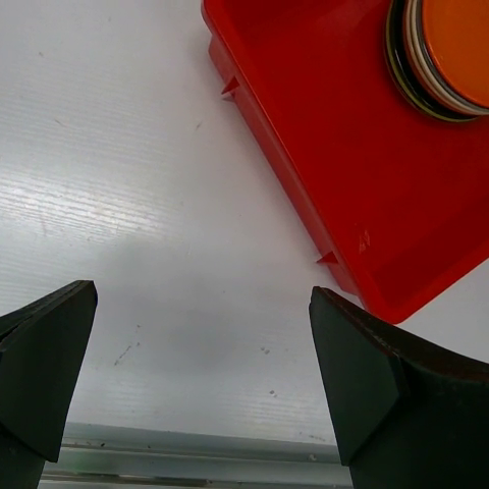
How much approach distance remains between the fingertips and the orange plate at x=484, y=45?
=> The axial distance from the jaws to the orange plate at x=484, y=45 is 11.0 inches.
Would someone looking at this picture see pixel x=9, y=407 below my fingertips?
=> Yes.
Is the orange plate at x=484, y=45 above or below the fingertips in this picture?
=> The orange plate at x=484, y=45 appears above the fingertips in the picture.
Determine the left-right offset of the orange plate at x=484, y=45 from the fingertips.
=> I need to move sideways to line up with the orange plate at x=484, y=45, and the move is 9.5 inches right.
